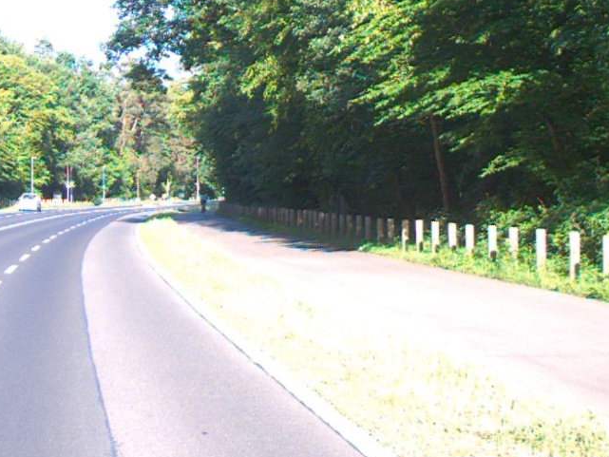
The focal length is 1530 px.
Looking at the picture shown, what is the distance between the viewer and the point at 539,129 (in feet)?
105

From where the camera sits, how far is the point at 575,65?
3310cm

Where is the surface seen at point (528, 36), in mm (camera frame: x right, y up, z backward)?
(4327, 3570, -30847)

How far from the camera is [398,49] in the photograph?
32098 mm

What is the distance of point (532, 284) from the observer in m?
25.7

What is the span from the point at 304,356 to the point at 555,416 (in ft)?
15.1

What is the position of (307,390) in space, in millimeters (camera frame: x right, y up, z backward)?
(13, -1229, -12429)

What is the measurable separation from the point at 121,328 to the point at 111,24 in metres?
47.3

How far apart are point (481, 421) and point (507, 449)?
1.19 metres

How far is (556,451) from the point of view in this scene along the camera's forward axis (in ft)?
31.2

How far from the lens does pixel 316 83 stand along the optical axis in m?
48.7

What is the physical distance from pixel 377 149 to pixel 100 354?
32121 mm

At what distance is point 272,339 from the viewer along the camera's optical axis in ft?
53.8

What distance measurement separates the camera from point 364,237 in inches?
1727

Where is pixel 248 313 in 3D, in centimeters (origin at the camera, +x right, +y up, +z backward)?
(-72, -103, -1973)

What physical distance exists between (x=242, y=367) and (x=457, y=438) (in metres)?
4.15

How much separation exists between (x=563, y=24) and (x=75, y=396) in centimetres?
1857

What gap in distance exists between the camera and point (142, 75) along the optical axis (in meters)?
72.2
